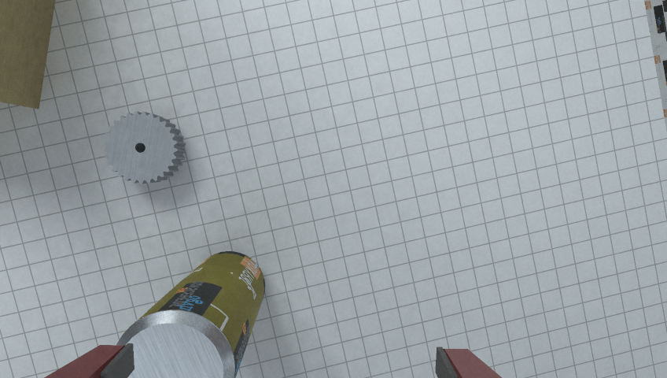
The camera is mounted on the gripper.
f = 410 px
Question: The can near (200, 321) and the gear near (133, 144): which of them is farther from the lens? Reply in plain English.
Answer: Between the can near (200, 321) and the gear near (133, 144), the object deeper in the scene is the gear.

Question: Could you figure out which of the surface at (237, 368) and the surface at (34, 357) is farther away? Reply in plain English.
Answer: Comparing the surface at (34, 357) and the surface at (237, 368), the more distant object is the surface at (34, 357).

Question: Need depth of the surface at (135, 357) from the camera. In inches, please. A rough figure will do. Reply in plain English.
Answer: The surface at (135, 357) appears at a camera distance of 7 in.

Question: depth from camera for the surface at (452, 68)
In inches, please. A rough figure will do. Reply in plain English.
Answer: From the lens, the surface at (452, 68) is about 12 in away.

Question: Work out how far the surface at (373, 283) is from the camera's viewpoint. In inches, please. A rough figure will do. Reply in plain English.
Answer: The distance from the camera to the surface at (373, 283) comes out to 12 in.

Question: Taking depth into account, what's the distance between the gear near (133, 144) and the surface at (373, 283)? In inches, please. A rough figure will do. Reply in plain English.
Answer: The distance of the gear near (133, 144) from the surface at (373, 283) is about 8 in.

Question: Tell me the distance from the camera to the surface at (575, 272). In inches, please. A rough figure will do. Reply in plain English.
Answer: The depth of the surface at (575, 272) is 13 in.

